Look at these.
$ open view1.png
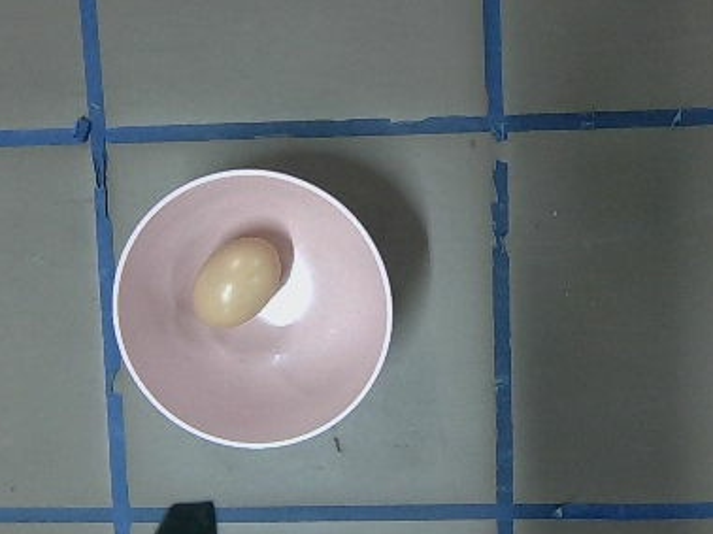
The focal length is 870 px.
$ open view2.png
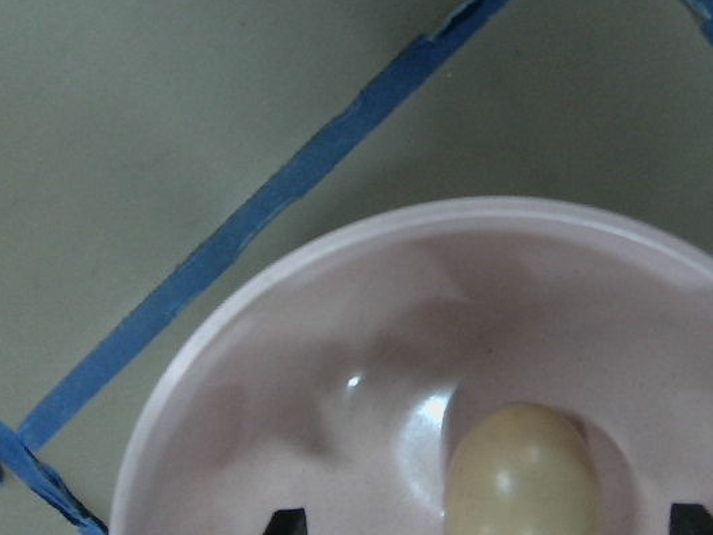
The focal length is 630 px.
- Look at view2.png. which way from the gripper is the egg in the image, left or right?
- right
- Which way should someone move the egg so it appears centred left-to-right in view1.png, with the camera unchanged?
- right
